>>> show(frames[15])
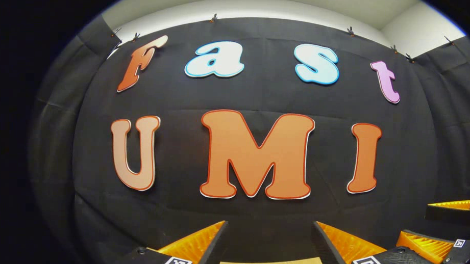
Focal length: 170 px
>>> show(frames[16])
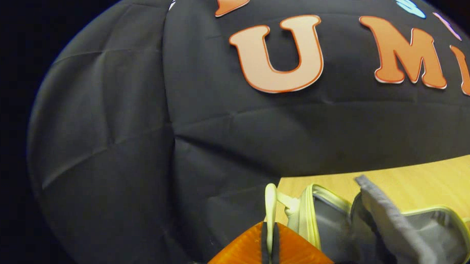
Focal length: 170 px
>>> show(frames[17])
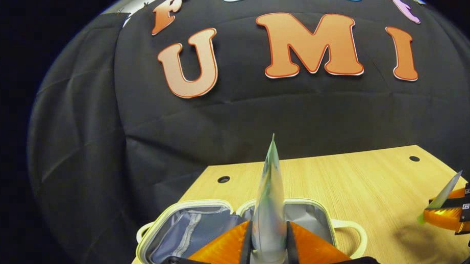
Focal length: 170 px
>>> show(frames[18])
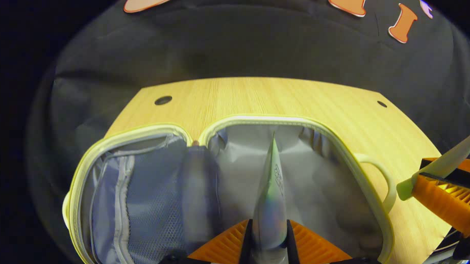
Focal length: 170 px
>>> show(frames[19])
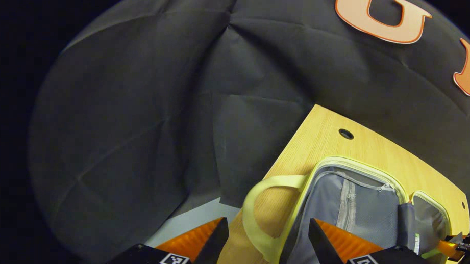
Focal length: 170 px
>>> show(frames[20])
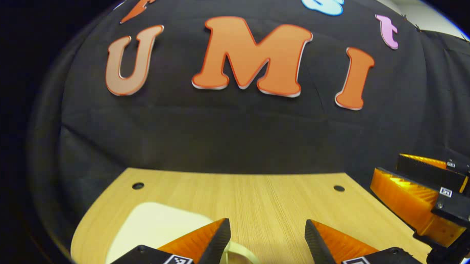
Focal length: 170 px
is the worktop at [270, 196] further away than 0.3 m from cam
yes
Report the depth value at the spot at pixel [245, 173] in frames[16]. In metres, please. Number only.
0.717
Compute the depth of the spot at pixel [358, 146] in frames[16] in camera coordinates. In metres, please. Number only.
0.476
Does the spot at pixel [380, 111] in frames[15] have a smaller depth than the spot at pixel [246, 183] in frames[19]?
yes
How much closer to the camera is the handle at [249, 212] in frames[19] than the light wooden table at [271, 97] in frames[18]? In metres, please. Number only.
0.272
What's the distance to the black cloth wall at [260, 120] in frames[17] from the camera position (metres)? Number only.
0.650
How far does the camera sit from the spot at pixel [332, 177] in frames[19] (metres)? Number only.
0.270
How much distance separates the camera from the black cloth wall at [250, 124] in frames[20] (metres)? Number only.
0.582
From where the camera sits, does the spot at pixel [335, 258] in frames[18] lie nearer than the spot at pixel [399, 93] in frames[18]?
yes
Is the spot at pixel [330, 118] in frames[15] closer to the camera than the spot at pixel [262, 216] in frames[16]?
yes
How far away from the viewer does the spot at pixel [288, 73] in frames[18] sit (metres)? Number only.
0.554
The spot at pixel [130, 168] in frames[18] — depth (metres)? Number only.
0.231
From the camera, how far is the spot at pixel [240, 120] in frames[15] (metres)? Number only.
0.378
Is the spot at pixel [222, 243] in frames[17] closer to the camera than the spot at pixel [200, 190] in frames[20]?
yes
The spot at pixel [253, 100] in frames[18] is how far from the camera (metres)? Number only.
0.462
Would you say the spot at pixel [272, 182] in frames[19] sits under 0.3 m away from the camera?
yes
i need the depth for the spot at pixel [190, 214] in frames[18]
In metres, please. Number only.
0.136
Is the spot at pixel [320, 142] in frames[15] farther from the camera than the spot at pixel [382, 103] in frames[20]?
no
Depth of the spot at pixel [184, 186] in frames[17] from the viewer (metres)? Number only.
0.890
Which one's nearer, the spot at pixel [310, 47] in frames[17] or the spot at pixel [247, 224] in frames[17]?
spot at pixel [247, 224] in frames[17]
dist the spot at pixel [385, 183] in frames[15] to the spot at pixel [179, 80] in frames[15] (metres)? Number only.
0.710
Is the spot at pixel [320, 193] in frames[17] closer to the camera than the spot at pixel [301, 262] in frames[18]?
no
